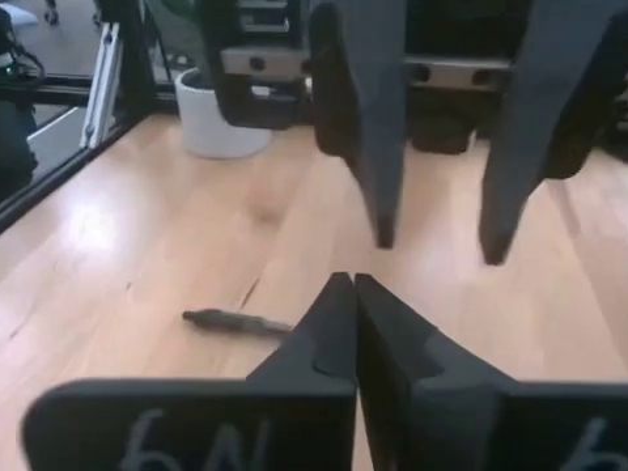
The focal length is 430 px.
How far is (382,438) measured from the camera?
7.5 cm

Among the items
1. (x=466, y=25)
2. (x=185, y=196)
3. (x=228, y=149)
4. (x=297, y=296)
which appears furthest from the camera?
(x=228, y=149)

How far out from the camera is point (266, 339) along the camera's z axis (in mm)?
268

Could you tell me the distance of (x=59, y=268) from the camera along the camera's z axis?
31.9cm

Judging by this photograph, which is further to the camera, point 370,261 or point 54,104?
point 54,104

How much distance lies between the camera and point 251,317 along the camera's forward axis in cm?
27.8

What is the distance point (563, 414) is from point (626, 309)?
0.321m

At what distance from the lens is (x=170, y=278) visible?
12.30 inches

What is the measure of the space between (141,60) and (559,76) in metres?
0.522

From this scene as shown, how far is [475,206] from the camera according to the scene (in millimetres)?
388

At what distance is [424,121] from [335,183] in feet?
0.816

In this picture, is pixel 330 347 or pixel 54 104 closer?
pixel 330 347

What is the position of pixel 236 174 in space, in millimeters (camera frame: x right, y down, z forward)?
(-79, -62, 432)

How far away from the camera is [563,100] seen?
4.31 inches

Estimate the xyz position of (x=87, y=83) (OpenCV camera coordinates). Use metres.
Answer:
(-0.316, -0.212, 0.581)

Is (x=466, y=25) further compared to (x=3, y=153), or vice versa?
(x=3, y=153)

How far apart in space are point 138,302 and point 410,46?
0.241 m

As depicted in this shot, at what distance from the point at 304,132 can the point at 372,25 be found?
0.391m

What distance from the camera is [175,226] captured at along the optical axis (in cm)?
36.3

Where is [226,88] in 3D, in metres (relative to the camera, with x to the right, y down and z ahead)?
(-0.036, -0.060, 0.172)

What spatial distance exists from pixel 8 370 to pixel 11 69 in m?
0.531

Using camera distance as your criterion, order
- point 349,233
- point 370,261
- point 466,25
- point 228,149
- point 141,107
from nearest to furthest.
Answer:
point 466,25 → point 370,261 → point 349,233 → point 228,149 → point 141,107

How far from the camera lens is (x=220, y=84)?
0.170m
